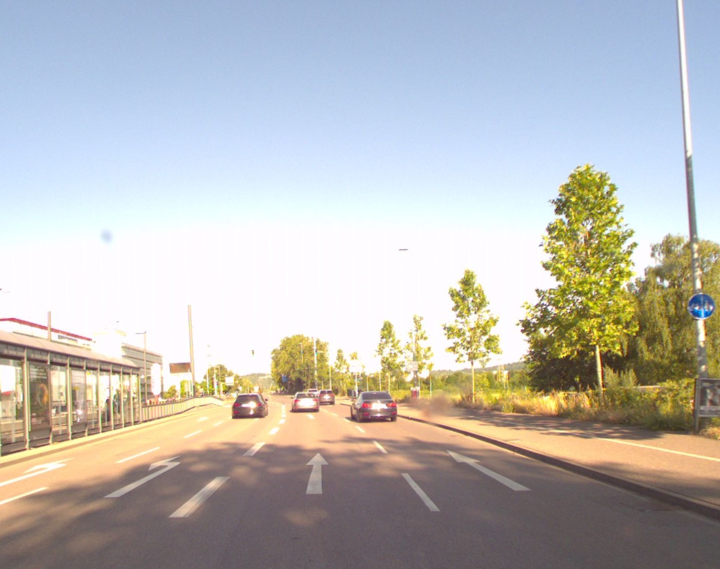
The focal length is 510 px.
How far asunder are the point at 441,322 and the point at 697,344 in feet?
104

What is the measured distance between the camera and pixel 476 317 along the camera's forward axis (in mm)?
31916

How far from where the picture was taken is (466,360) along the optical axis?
3126 centimetres

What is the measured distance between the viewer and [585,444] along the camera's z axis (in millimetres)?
11249

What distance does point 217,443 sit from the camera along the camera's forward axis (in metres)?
14.2

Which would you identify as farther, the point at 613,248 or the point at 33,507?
the point at 613,248

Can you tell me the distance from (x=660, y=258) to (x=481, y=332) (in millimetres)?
32521

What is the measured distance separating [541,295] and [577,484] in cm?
1309

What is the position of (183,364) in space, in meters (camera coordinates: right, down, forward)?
(-13.91, 6.15, 38.39)

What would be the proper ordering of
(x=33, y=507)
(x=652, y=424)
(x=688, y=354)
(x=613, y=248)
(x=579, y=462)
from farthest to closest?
(x=688, y=354) > (x=613, y=248) > (x=652, y=424) > (x=579, y=462) > (x=33, y=507)

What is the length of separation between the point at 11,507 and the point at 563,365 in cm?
6566

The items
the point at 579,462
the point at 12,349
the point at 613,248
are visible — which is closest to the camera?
the point at 579,462

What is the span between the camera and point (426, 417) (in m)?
22.8

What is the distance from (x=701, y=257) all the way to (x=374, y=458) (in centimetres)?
4999

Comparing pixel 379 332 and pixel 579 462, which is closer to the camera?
pixel 579 462

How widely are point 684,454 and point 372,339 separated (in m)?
54.2

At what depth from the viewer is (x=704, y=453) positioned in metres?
9.19

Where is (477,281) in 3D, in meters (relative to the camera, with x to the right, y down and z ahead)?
(6.87, 0.00, 32.20)

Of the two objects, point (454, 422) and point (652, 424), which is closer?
point (652, 424)

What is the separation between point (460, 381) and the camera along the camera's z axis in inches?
1254

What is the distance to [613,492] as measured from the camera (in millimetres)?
7052

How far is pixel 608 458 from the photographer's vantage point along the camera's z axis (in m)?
9.35

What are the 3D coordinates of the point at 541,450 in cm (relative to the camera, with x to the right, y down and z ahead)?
(379, 348, 1077)
